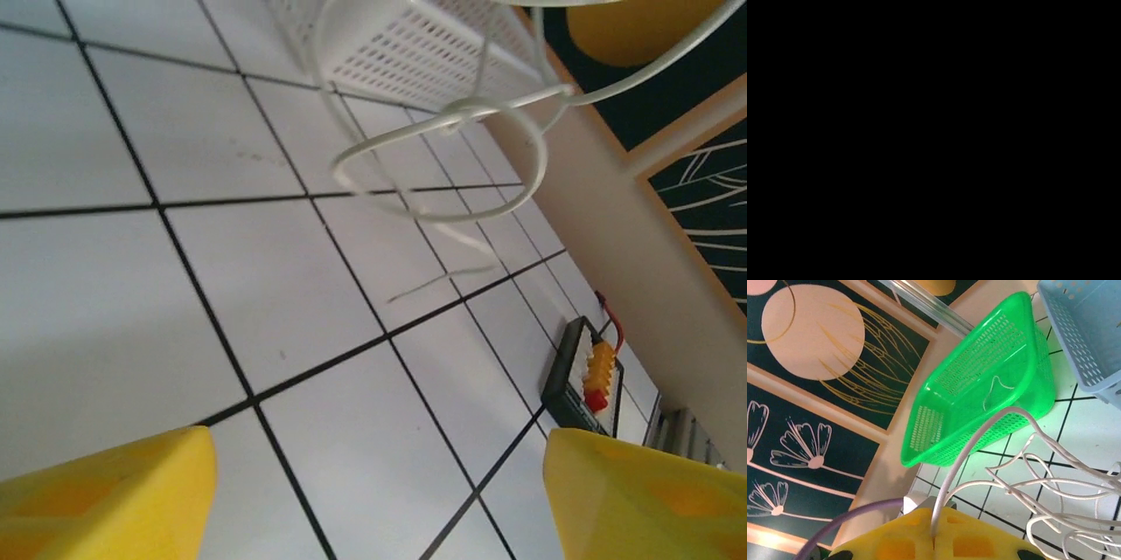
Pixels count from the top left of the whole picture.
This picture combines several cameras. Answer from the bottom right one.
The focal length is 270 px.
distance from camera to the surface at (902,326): 79.0 cm.
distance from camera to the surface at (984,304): 74.0 cm.
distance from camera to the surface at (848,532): 71.8 cm.
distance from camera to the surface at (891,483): 77.0 cm.
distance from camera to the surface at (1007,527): 38.1 cm.
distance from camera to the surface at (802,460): 67.4 cm.
